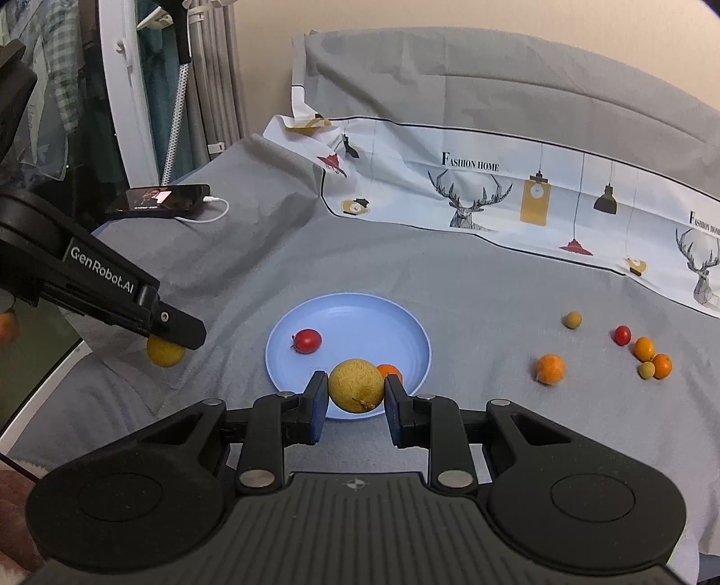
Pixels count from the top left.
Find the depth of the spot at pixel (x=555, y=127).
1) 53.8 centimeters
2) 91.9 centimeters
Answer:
1
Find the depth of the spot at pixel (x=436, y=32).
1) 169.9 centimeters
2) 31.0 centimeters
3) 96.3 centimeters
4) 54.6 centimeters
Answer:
4
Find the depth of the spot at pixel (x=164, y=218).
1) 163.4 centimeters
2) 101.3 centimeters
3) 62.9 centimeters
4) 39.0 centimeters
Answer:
4
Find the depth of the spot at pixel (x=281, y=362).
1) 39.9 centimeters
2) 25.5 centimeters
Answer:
1
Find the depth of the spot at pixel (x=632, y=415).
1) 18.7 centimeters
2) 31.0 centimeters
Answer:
2
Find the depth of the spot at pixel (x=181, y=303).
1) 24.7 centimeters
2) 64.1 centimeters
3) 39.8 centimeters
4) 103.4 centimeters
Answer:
3
